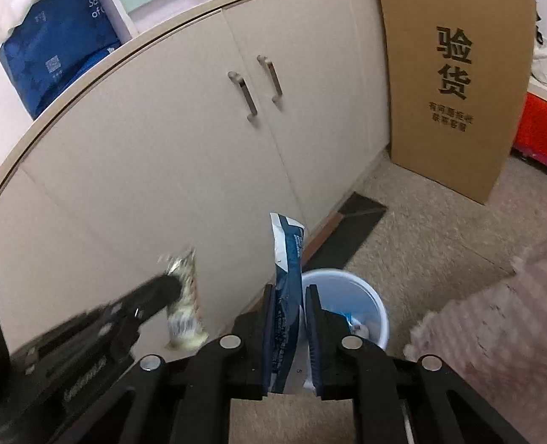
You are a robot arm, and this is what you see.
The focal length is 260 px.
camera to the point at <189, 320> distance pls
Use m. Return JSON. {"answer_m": 0.145}
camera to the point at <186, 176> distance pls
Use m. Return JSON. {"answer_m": 0.430}
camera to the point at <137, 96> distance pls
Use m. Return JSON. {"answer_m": 0.305}
